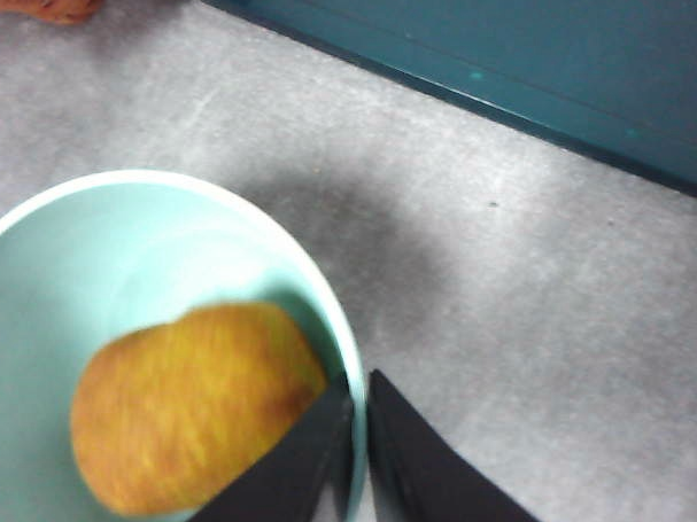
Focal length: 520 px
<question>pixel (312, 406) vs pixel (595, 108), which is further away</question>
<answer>Pixel (595, 108)</answer>
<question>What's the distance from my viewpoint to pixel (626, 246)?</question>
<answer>15.2 centimeters</answer>
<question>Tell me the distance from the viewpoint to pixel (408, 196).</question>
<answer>16.8 centimeters</answer>
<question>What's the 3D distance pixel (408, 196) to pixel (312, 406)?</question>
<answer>8.7 centimeters</answer>
